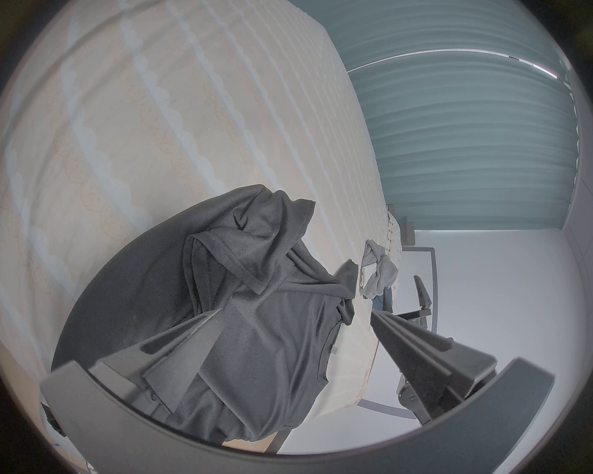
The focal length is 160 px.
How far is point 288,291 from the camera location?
0.757 feet

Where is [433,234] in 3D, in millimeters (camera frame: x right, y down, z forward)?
(1526, -22, 1437)

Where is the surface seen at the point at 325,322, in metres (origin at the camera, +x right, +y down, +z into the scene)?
(0.067, 0.193, 0.328)

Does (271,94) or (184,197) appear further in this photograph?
(271,94)

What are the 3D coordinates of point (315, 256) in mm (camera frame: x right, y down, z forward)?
(37, 38, 299)

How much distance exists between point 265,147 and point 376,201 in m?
0.868

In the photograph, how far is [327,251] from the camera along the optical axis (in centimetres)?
33.9

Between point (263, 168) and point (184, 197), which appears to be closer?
point (184, 197)

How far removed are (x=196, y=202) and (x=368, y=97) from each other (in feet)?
4.848

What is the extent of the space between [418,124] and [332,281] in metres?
1.433

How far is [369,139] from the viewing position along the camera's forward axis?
877 mm

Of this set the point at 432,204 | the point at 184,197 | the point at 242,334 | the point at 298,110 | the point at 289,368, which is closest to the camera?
the point at 184,197

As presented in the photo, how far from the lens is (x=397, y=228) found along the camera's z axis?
48.96 inches

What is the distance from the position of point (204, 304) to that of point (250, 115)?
0.750ft

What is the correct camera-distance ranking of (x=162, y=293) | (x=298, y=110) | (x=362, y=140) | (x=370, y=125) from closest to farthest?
(x=162, y=293)
(x=298, y=110)
(x=362, y=140)
(x=370, y=125)

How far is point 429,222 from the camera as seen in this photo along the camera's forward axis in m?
1.445

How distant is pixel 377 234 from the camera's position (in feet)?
2.812

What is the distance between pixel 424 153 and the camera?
1021 mm

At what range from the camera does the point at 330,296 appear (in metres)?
0.339

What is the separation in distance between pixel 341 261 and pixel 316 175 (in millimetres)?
225

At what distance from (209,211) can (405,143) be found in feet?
5.091

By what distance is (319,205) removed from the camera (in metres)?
0.314

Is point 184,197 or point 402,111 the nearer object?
point 184,197
